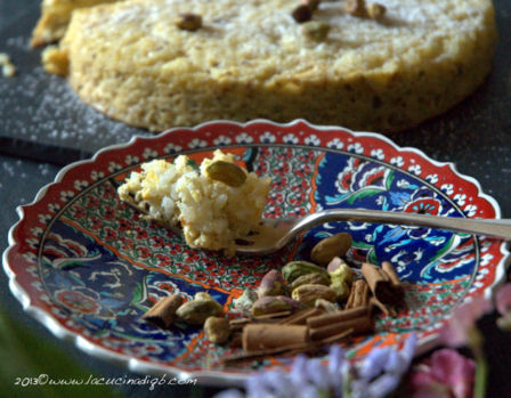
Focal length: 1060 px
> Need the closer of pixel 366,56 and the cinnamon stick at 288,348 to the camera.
The cinnamon stick at 288,348.
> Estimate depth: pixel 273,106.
53.6 centimetres.
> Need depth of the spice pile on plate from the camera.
37.0 centimetres.
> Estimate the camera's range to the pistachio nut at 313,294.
37.9 centimetres.
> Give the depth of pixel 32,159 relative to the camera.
55.0 centimetres.
